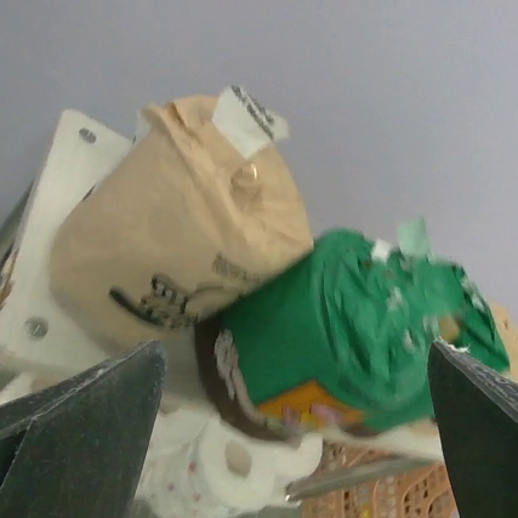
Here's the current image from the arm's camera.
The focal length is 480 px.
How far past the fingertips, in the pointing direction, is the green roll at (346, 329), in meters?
around 0.062 m
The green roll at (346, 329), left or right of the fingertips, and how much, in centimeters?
right: 1.4 cm
